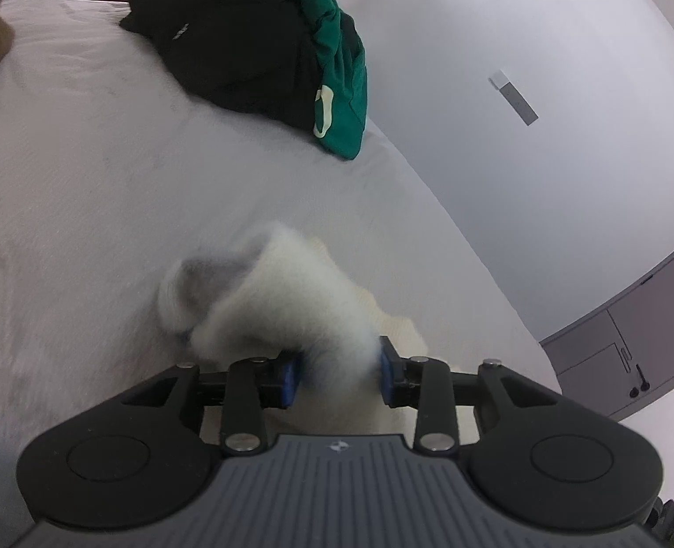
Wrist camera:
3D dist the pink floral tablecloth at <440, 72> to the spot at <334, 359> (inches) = no pink floral tablecloth in view
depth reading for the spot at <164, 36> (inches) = 13
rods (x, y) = not in this picture
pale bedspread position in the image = <99, 210>
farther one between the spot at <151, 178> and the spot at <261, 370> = spot at <151, 178>
